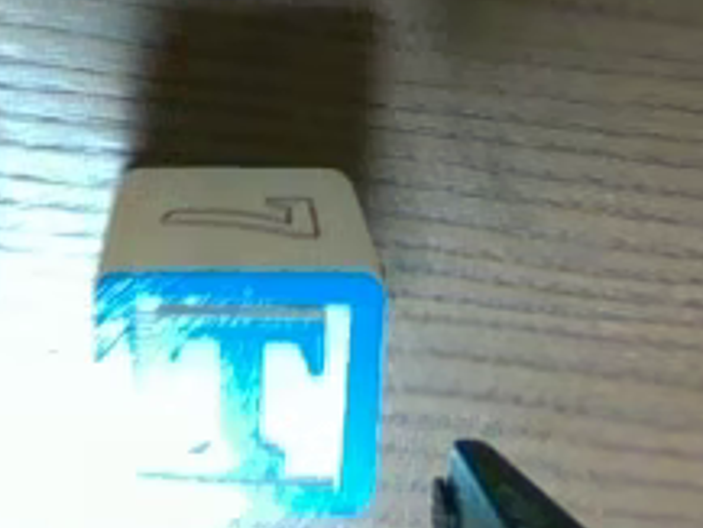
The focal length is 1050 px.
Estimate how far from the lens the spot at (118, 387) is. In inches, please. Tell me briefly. From the lens, the spot at (118, 387) is about 4.3in away.
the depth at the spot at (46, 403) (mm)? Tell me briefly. Along the camera's viewing axis, the spot at (46, 403) is 146mm out.
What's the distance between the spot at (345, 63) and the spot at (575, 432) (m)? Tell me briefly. The actual distance between the spot at (345, 63) and the spot at (575, 432) is close to 0.064m.
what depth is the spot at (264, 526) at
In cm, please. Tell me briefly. Looking through the camera, the spot at (264, 526) is about 15.9cm away.
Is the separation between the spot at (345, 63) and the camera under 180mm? yes
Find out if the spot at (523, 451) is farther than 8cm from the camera yes
